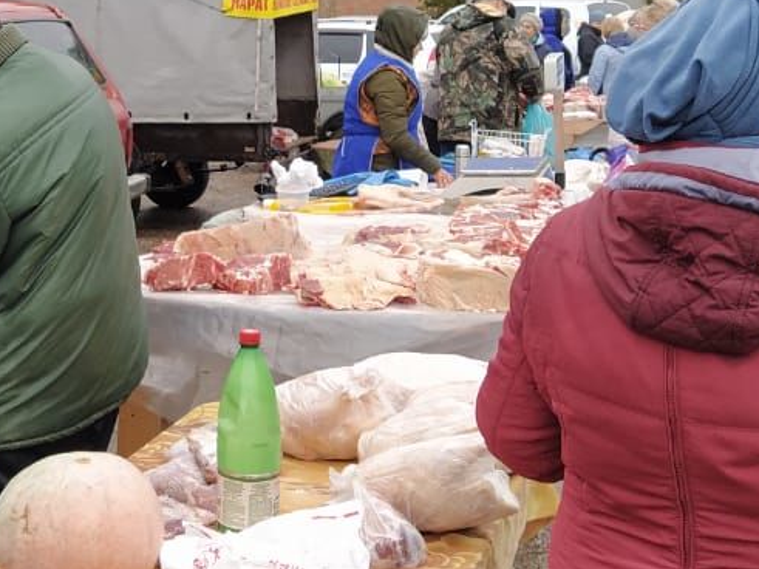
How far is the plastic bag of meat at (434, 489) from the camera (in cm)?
267.4
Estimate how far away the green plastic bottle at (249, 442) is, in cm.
270.7
